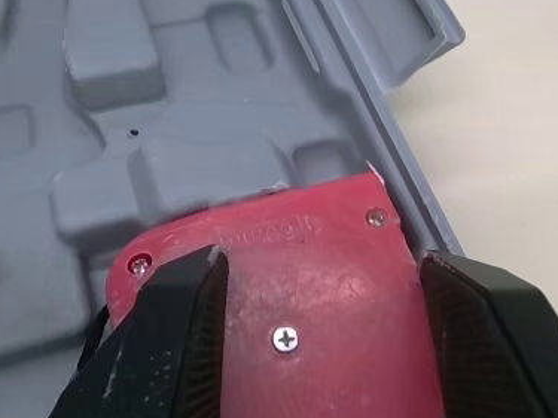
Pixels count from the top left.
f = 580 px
From the camera, how far is the tape measure seen at (304, 310)? Tell me briefly.
Looks like 3.9 inches.

What's the depth to the spot at pixel (128, 366)? Tell me briefly.
Approximately 2.7 inches.

Need to know how much deeper the spot at pixel (91, 345) is than the spot at pixel (484, 295). Answer in a sentence.
The spot at pixel (91, 345) is farther by 1.0 inches.

how far away is the spot at pixel (231, 61) from the camera in this shot
Answer in a sentence.
I'd estimate 5.8 inches.

Estimate how far the tape measure seen at (304, 310) lies from the spot at pixel (375, 256) in the physical scene. Tell me briefly.
Roughly 0.7 inches in a straight line.

Estimate how far from the lens the spot at pixel (296, 323) is. Answer in a sentence.
I'd estimate 3.9 inches.

Let me know the depth of the spot at pixel (131, 275). Tell me briefly.
4.1 inches or so.

What's the z-distance of the spot at pixel (375, 256) from the camera? Answer in a sentence.
That's 4.3 inches.

